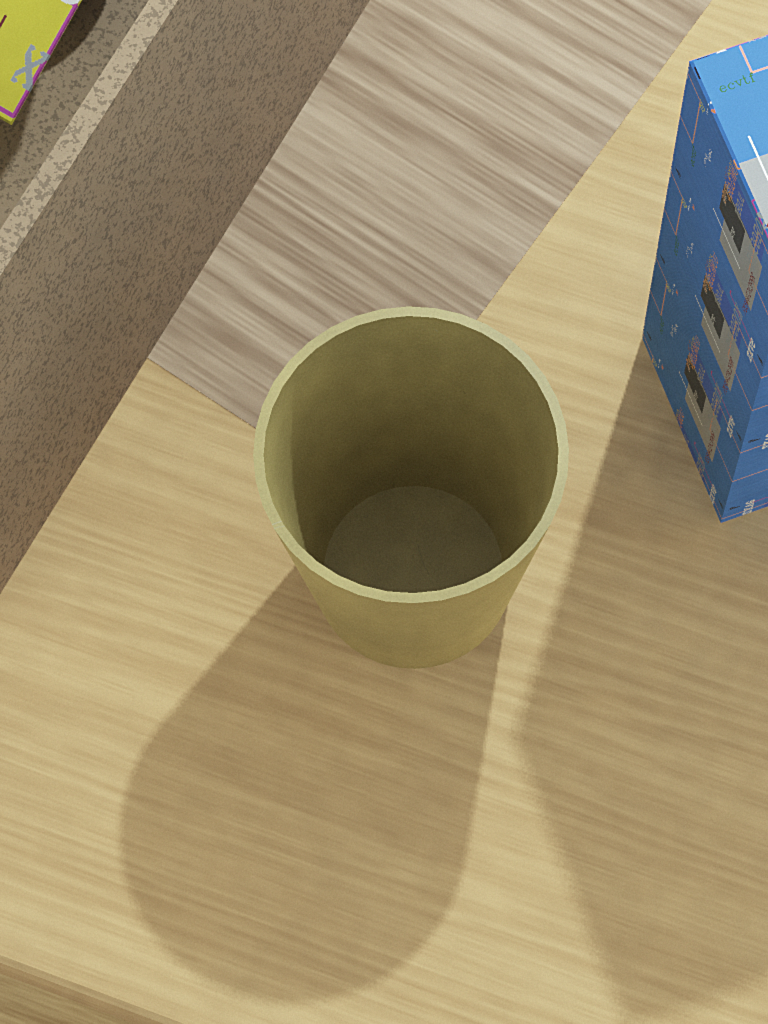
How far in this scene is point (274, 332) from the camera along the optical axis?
39.95 inches

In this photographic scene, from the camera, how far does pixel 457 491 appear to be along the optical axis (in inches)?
38.88

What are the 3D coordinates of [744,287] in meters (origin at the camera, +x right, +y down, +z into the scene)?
(0.101, -0.063, 0.851)

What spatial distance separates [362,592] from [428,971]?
14.5 centimetres

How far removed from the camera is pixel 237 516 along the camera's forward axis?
0.994 metres

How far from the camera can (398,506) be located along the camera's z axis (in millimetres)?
990

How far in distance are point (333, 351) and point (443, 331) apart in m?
0.033

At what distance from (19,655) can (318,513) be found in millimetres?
108

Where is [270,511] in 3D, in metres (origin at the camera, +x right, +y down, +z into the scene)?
(-0.032, 0.000, 0.873)

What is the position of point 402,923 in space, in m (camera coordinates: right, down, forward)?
(0.006, 0.128, 0.950)

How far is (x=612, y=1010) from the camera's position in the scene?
940 mm

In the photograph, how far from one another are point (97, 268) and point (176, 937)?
8.25 inches

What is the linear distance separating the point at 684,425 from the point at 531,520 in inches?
3.68

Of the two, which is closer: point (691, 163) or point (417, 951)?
point (691, 163)

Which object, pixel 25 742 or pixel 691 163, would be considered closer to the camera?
pixel 691 163

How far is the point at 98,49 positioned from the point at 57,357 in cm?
16.8

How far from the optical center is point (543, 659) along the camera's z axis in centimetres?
97.7

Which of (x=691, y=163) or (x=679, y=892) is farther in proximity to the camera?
(x=679, y=892)

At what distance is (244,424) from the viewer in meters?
1.005

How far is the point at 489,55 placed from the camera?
104.7 cm

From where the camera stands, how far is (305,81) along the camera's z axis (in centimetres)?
102.9
